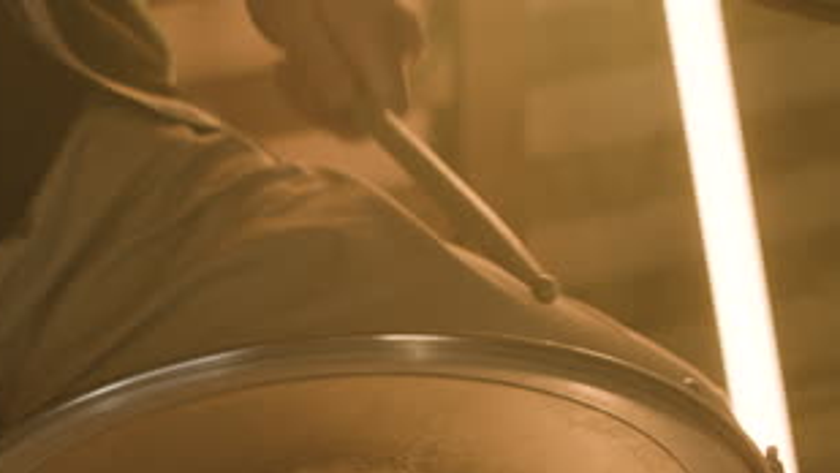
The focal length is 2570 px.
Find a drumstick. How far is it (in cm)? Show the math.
Position in the image: (458, 197)
Edges: (362, 107), (555, 297)
Apparent size = √((555 − 362)² + (297 − 107)²) = 271 px
Physical size ≈ 12.4 cm
Depth = focal length × physical size ÷ apparent size = 2570 × 12.4 ÷ 271 = 117.6 cm
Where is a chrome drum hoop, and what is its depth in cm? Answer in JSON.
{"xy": [341, 360], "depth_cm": 113.0}
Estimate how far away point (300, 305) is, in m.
1.19
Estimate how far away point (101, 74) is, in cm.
133.1
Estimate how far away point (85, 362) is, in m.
1.20
